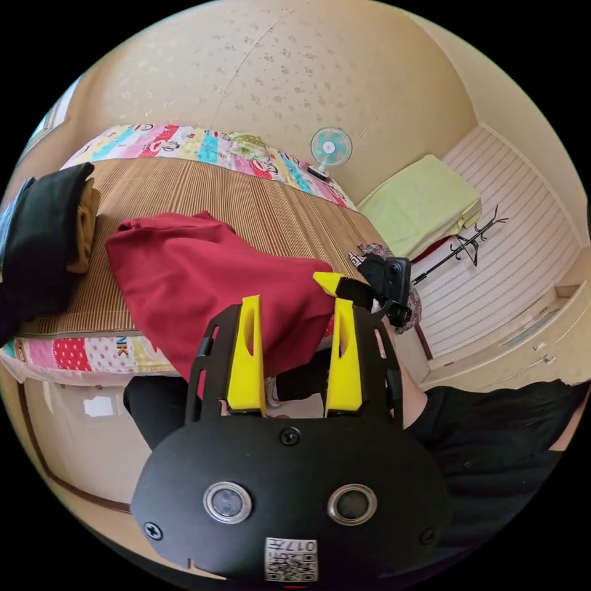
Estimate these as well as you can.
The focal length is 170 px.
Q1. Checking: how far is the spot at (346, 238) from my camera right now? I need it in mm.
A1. 1003

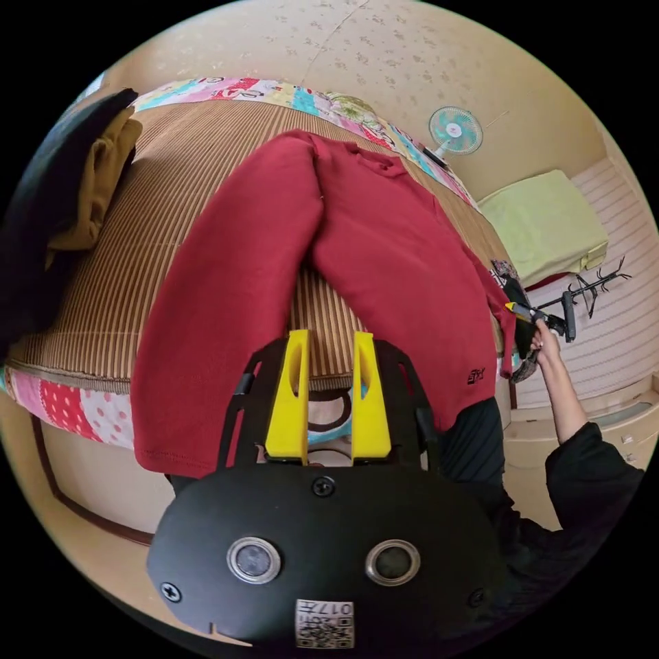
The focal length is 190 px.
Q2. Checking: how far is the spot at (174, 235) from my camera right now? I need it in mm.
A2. 164

